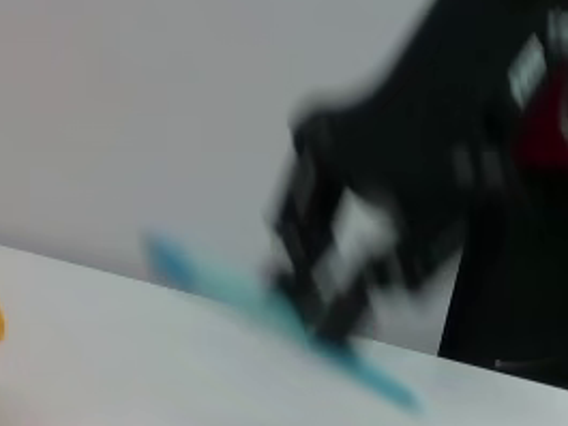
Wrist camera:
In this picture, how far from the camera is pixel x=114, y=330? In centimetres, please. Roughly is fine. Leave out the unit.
70

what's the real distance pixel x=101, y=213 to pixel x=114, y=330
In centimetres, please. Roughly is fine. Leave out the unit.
14

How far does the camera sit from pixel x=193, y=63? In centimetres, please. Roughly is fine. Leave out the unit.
80

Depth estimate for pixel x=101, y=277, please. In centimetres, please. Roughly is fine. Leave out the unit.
79

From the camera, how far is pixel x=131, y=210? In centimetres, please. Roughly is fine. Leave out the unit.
82

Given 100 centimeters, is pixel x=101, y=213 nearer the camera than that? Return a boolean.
True

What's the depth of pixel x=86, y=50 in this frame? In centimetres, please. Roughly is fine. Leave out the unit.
81

